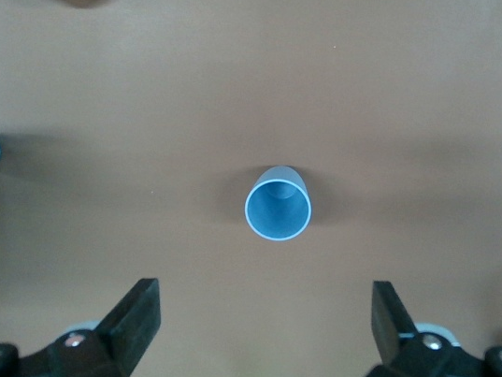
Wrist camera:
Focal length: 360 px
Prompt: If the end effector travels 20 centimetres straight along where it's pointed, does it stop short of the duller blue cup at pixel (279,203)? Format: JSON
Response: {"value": true}

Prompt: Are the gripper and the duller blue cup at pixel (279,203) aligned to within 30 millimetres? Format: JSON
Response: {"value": false}

